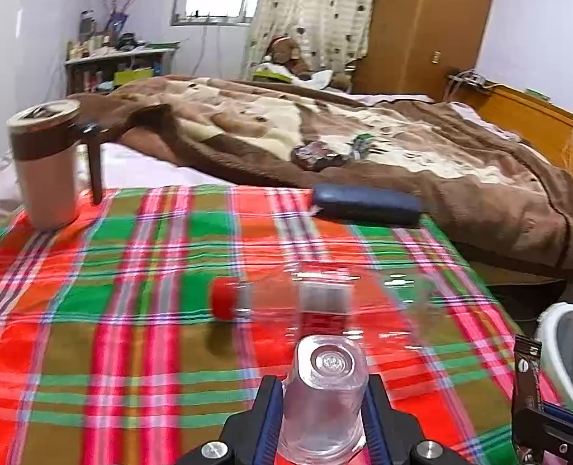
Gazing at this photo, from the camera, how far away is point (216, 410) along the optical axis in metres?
0.183

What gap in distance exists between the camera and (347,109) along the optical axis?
1.555 meters

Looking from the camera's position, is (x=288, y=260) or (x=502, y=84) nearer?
(x=288, y=260)

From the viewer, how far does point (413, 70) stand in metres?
1.930

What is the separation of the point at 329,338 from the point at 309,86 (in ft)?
7.977

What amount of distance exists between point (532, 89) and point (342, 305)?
2.052m

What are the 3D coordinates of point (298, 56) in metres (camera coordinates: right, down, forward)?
(0.058, -1.355, 2.375)

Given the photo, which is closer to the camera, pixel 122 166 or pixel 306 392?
pixel 306 392

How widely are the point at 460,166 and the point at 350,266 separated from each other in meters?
0.920

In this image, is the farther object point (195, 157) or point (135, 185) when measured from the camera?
point (195, 157)

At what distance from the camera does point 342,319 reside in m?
0.205

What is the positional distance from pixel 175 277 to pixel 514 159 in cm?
125.7

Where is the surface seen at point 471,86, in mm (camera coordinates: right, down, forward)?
(1106, -976, 1804)

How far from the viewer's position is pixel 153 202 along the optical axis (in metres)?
0.395

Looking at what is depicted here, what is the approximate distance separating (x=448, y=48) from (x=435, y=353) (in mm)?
2302

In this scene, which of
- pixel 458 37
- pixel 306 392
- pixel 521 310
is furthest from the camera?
pixel 458 37

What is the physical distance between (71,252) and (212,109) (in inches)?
32.64

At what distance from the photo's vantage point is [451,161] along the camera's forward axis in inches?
42.24

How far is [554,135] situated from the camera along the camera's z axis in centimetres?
126.9

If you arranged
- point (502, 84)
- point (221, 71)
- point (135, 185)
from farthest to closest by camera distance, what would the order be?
1. point (221, 71)
2. point (502, 84)
3. point (135, 185)

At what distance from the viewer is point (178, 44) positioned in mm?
2259

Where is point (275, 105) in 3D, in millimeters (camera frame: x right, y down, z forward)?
(-51, -489, 1253)

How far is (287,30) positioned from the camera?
234.8 centimetres
